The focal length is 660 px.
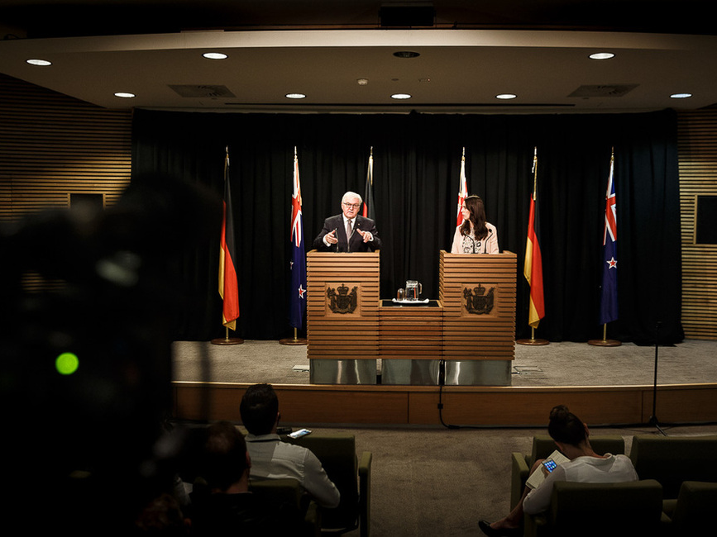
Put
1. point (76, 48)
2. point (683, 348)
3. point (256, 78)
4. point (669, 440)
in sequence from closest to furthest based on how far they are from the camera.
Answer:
point (669, 440) → point (76, 48) → point (256, 78) → point (683, 348)

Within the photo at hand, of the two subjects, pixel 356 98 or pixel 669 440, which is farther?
pixel 356 98

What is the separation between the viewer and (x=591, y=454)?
3064 mm

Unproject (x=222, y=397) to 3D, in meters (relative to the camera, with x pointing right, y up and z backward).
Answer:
(-1.21, -1.15, -5.89)

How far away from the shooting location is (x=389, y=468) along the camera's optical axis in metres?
4.87

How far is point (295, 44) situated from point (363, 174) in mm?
3152

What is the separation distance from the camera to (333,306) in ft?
19.1

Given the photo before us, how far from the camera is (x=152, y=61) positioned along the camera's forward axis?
18.9ft

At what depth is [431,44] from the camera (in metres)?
5.15

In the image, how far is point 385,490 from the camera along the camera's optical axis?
4497 millimetres

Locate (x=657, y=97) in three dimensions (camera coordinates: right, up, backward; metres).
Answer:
(3.29, 1.89, -7.21)

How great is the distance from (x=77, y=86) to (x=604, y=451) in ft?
20.2

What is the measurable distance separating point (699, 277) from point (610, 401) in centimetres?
342

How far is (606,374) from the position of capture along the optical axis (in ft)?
21.3

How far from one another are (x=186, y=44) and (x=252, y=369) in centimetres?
316

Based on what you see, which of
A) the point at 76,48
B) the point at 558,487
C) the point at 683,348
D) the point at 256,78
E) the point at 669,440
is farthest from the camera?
the point at 683,348

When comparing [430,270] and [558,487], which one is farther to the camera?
[430,270]

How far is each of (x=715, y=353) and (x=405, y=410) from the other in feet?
13.2

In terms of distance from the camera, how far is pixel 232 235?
7.76m

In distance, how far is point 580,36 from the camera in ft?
16.7

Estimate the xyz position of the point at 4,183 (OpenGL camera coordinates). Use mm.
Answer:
(-4233, 1014, -7976)

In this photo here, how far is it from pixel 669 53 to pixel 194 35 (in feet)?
12.5

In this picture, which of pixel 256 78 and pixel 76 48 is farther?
pixel 256 78
